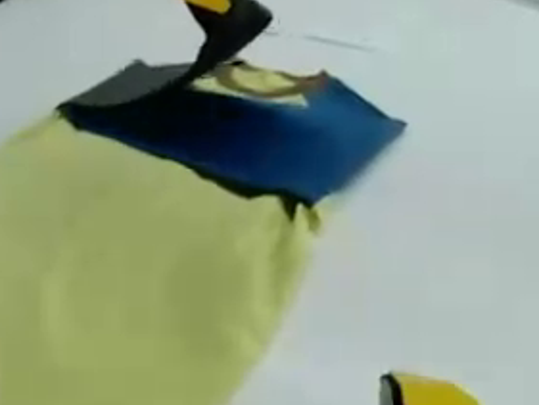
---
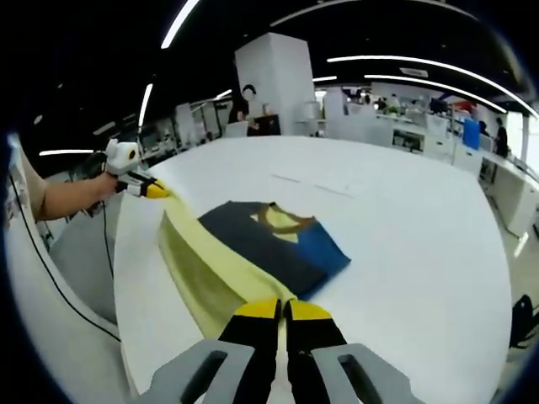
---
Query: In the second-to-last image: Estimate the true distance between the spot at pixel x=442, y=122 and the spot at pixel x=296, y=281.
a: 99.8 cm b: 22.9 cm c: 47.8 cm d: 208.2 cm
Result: b: 22.9 cm
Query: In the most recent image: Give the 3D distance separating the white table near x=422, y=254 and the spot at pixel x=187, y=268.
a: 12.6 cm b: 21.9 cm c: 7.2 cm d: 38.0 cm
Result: d: 38.0 cm
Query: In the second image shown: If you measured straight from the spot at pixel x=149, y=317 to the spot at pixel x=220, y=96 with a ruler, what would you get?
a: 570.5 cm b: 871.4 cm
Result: a: 570.5 cm
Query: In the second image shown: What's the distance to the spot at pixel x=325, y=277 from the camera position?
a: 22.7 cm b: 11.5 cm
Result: a: 22.7 cm
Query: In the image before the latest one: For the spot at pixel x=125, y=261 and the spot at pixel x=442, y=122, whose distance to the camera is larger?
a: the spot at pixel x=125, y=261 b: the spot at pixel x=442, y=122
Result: b: the spot at pixel x=442, y=122
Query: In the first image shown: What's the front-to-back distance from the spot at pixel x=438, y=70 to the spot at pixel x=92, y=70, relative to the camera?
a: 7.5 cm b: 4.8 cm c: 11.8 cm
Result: a: 7.5 cm
